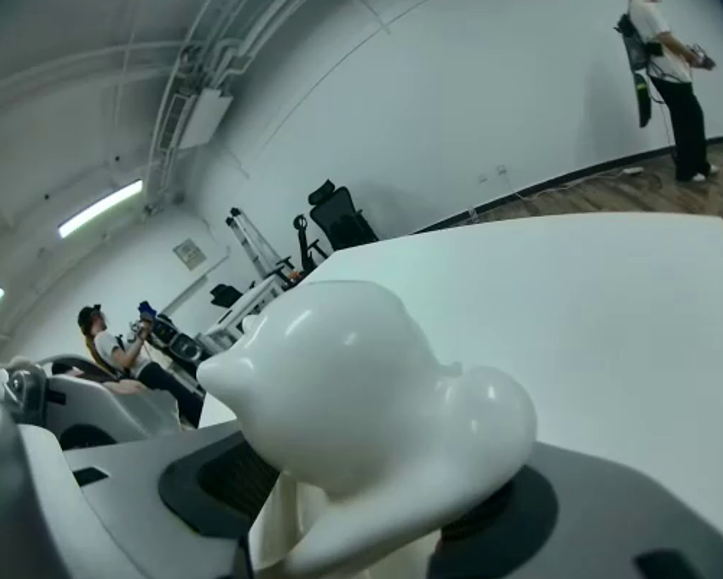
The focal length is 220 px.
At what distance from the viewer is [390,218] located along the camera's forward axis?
263.8cm

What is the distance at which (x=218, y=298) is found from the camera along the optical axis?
115.93 inches

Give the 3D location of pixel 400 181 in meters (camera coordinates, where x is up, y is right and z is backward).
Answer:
(1.209, 0.436, -2.315)

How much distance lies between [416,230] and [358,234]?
0.78 metres

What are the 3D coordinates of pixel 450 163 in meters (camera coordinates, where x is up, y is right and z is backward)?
(1.299, 0.918, -2.031)

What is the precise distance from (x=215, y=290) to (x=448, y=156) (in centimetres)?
350.3

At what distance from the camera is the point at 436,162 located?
2.07 m

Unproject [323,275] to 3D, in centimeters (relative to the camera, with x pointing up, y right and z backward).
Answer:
(4.6, -11.7, -67.5)

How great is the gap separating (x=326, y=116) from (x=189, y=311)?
3.60 metres

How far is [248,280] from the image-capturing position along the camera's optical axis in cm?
428.9

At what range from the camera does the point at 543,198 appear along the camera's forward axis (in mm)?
1724

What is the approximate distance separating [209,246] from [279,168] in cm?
224.6

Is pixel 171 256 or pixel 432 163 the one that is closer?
pixel 432 163

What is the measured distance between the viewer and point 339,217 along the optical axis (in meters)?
2.28

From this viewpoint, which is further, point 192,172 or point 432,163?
point 192,172

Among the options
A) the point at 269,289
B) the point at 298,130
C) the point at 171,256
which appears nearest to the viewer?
the point at 269,289

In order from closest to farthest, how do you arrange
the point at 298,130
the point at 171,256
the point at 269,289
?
the point at 269,289 → the point at 298,130 → the point at 171,256

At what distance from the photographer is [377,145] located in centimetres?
213.9

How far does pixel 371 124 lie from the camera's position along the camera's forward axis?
2.02 metres

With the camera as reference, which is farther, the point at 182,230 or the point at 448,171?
the point at 182,230

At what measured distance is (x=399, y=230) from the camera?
2.69 metres

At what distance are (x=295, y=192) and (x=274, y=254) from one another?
4.047 feet

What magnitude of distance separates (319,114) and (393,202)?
4.282ft
